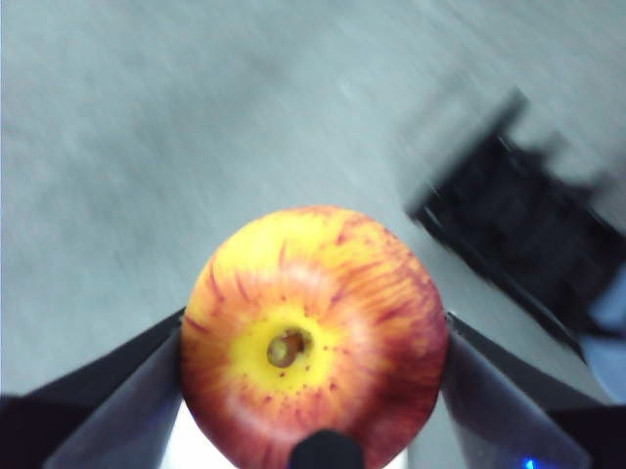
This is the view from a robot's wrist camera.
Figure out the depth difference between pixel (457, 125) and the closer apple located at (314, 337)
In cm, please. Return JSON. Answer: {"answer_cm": 34}
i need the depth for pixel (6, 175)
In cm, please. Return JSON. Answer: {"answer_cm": 40}
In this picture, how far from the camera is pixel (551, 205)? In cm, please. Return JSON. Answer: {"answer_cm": 40}
